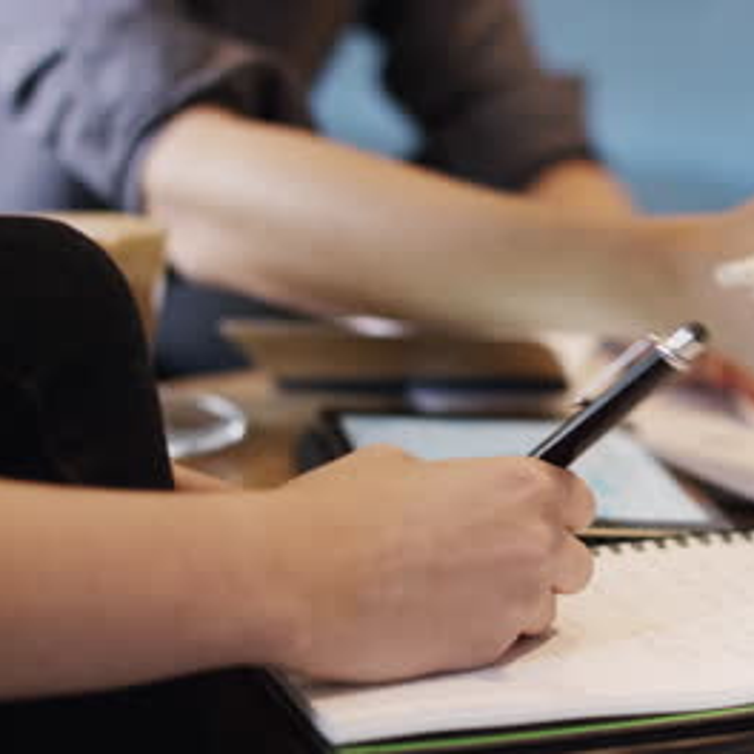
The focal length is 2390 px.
**Question:** What's the z-distance of the tablet computer at (x=515, y=435) from the camera? Answer in cm.
**Answer:** 107.9

